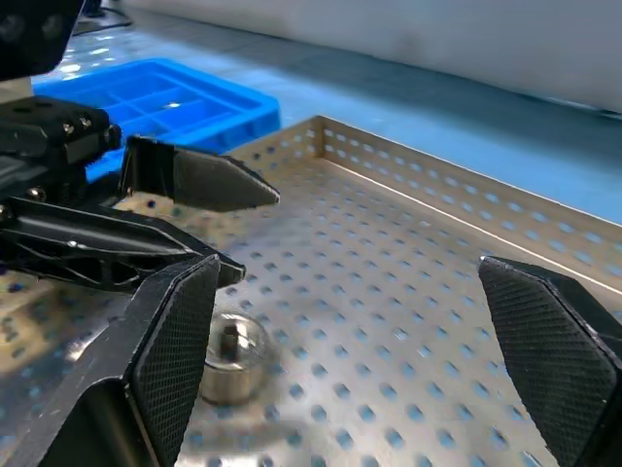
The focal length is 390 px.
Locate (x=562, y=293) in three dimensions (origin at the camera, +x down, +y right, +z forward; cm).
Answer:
(1.2, 5.0, 7.3)

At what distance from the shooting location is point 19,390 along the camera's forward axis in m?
0.180

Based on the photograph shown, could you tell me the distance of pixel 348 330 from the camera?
201mm

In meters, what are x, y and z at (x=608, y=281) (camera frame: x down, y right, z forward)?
(0.027, 0.172, 0.213)

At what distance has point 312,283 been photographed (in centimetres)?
22.9

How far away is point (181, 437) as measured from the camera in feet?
0.235

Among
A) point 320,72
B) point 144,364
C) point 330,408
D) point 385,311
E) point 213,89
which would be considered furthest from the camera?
point 320,72

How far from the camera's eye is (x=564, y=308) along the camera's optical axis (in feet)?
0.229

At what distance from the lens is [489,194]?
24.6 cm

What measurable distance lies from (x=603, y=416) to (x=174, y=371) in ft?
0.238

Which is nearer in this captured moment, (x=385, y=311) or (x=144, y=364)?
(x=144, y=364)

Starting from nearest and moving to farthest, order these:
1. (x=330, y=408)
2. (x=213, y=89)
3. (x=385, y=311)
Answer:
(x=330, y=408) → (x=385, y=311) → (x=213, y=89)

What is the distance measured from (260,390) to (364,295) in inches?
3.11

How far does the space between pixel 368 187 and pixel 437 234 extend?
7.4cm

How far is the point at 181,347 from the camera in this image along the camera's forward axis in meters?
0.074

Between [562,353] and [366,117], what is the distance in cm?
36.4

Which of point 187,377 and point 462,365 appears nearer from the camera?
point 187,377

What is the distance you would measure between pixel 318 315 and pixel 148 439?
0.152 metres

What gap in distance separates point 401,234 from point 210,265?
7.32 inches

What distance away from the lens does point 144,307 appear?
70mm

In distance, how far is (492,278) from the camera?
0.319 feet

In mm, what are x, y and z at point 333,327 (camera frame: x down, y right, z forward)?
(50, 15, 203)

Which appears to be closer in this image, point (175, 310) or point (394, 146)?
point (175, 310)
